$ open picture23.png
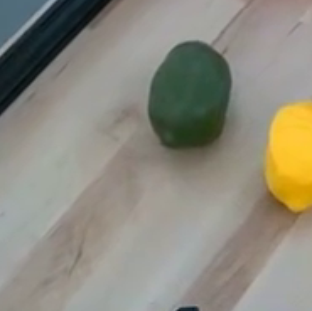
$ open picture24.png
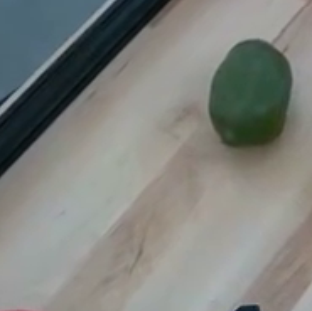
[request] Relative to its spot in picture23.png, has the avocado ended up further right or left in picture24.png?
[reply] right
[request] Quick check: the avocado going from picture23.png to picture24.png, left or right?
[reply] right
